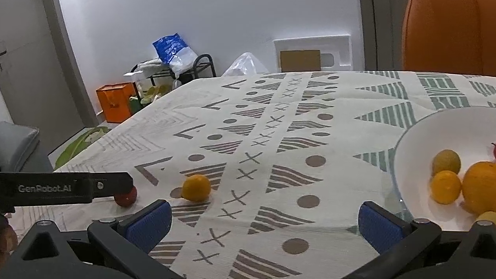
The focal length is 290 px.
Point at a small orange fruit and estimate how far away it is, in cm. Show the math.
Pixel: (197, 187)
Endpoints: (181, 188), (210, 188)
Span in pixels = 210 - 181 = 29 px
Actual span: about 2.6 cm
Depth = focal length * actual span / span in pixels = 290 * 2.6 / 29 = 26.0 cm
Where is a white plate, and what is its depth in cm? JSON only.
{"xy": [467, 130], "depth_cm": 22.7}
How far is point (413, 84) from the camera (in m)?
0.382
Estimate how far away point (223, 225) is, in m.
0.226
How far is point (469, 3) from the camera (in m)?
0.544
